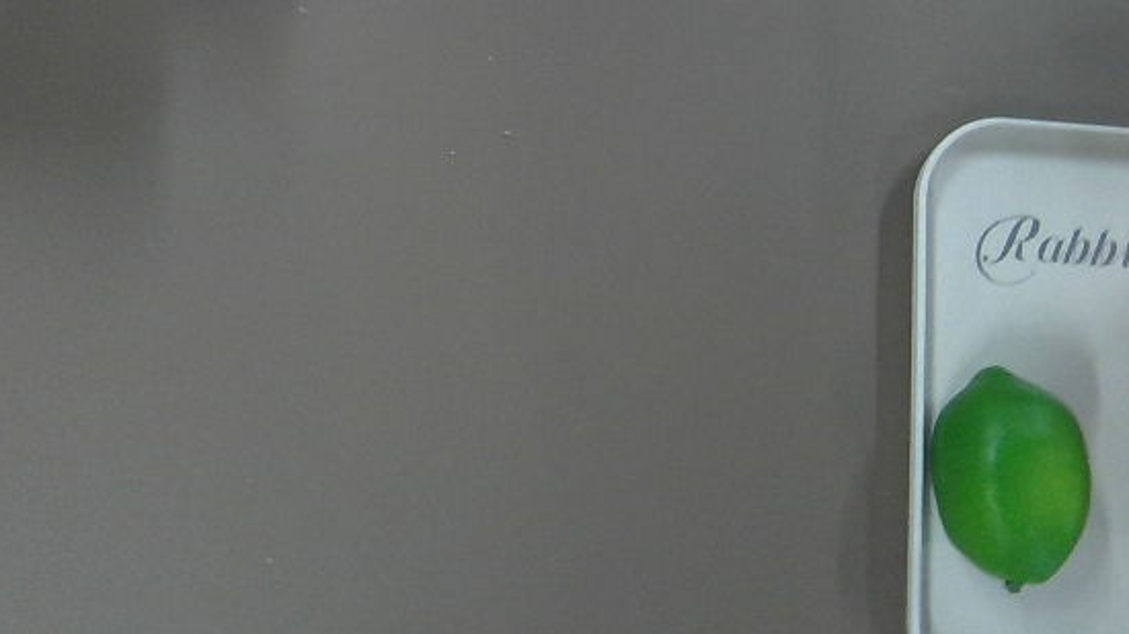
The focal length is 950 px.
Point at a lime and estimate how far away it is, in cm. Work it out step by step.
Position in the image: (1010, 468)
Edges: (959, 546), (1063, 404)
Span in pixels = √((1063 - 959)² + (546 - 404)²) = 176 px
Real span ≈ 6.0 cm
Distance = focal length · real span / span in pixels = 950 · 6.0 / 176 = 32.4 cm
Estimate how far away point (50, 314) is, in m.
0.339
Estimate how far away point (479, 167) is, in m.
0.360
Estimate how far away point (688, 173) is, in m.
0.367
